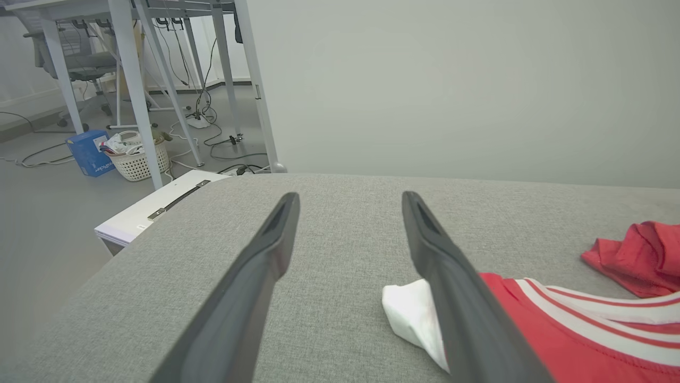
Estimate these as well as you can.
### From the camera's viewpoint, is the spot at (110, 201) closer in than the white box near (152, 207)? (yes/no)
no

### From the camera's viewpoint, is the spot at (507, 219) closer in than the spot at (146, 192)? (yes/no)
yes

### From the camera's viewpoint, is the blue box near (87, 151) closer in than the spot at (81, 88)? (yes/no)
yes

